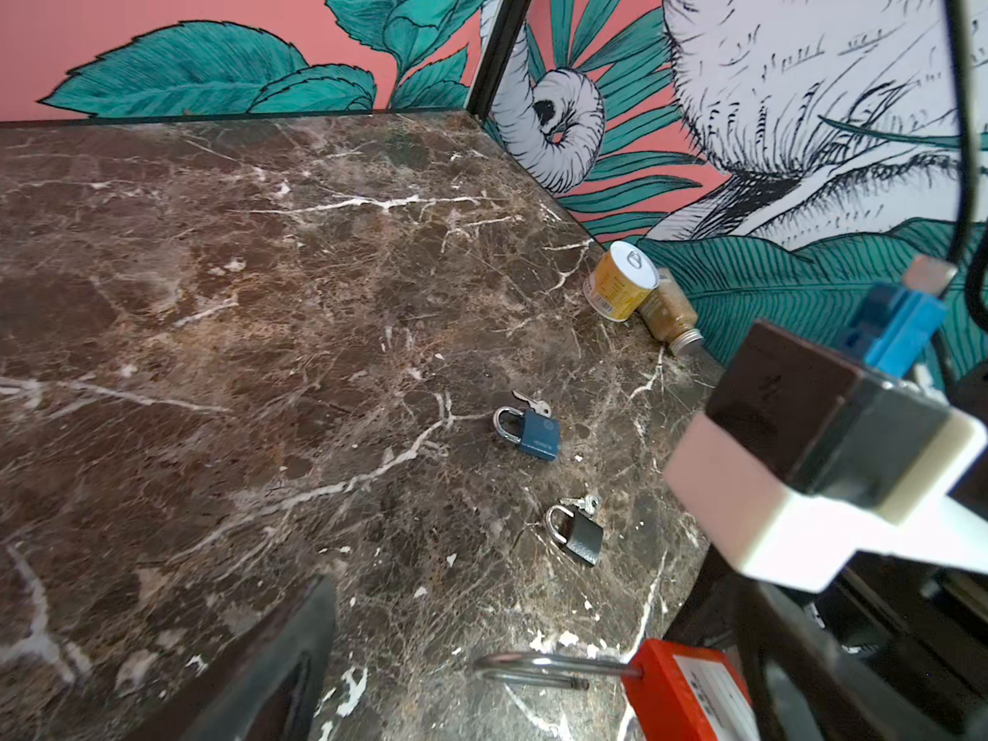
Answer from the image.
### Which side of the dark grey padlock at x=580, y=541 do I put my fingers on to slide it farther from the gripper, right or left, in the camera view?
Left.

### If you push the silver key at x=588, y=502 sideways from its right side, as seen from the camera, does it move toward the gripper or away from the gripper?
Toward the gripper.

